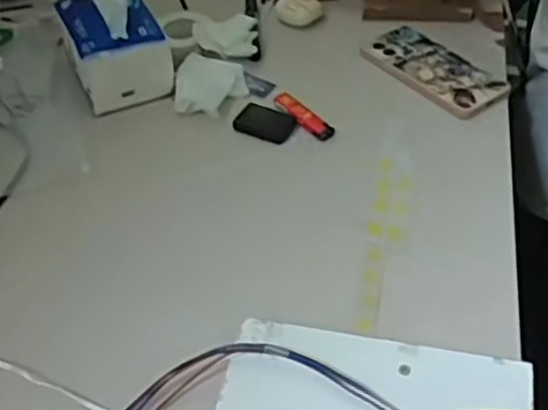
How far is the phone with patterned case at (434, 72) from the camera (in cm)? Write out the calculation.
Opposite edges: (375, 38), (491, 103)
Actual size ≈ 14.4 cm
Size in pixels = √((491 - 375)² + (103 - 38)²) = 133 px
Focal length ≈ 700 px
Distance = focal length · actual size / size in pixels = 700 · 14.4 / 133 = 75.8 cm
